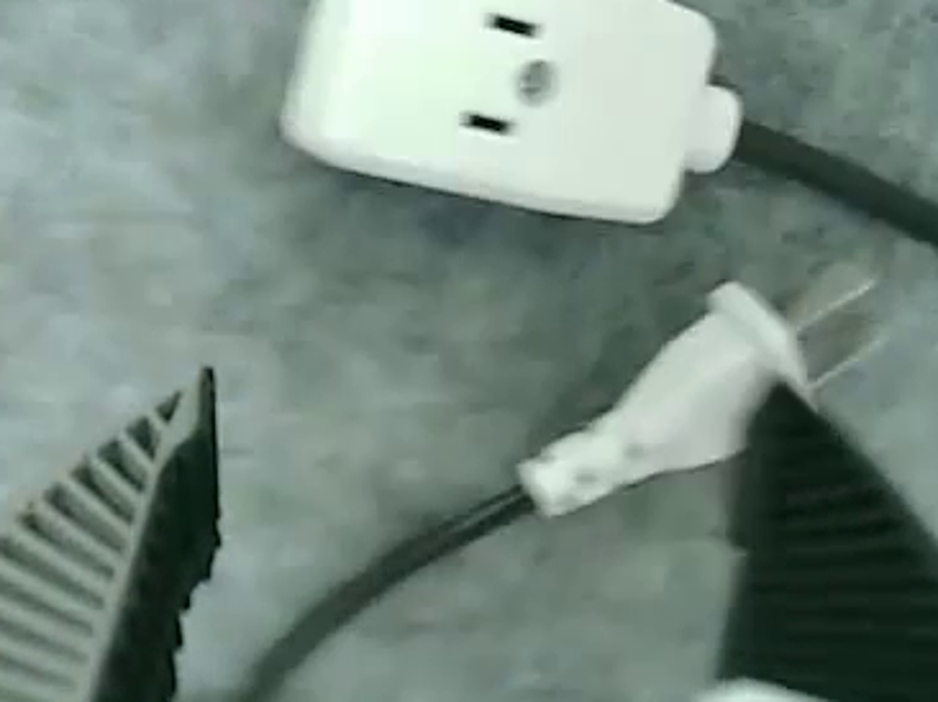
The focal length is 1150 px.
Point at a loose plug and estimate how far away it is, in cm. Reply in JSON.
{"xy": [693, 393], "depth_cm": 15.6}
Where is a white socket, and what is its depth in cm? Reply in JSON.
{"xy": [501, 70], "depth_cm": 14.1}
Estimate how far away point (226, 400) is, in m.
0.162
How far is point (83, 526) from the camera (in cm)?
9.4
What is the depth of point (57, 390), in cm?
15.8
